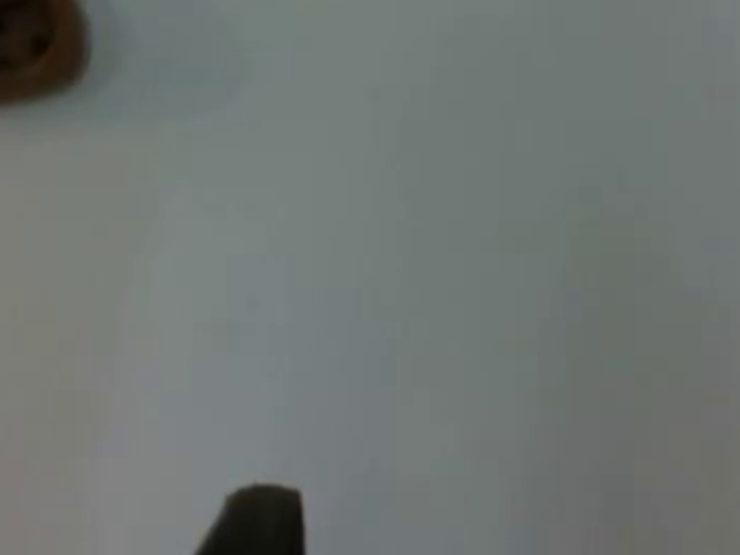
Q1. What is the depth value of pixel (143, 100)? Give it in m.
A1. Around 0.571 metres.

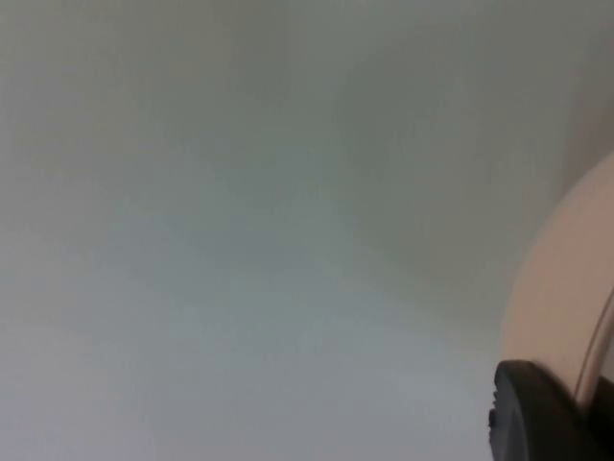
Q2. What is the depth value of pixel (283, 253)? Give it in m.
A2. Around 0.243 metres.

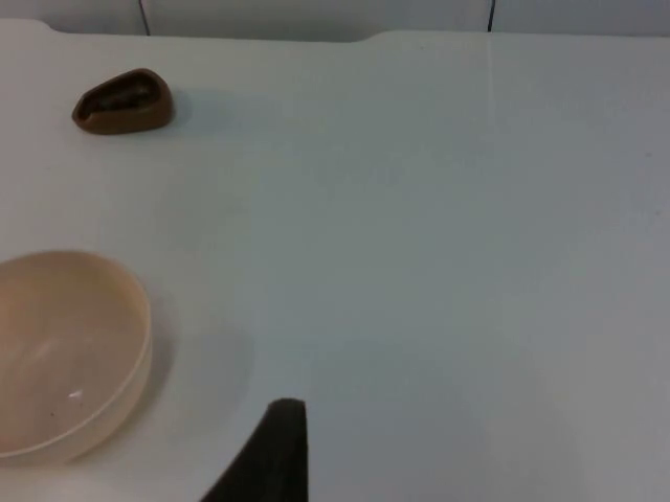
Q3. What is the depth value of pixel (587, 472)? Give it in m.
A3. Around 0.391 metres.

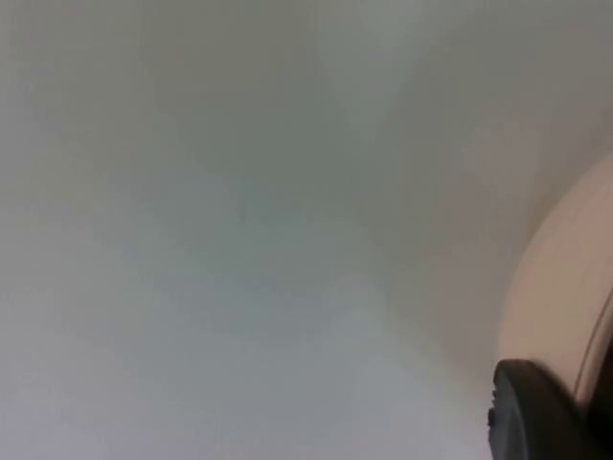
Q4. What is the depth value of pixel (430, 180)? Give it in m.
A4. Around 0.186 metres.

